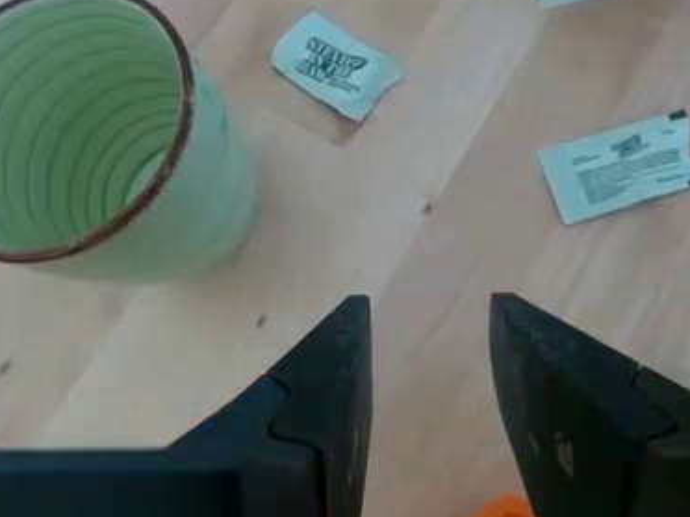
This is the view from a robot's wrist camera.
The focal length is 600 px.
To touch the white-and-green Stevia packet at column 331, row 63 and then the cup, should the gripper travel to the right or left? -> left
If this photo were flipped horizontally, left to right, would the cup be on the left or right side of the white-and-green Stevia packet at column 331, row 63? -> right
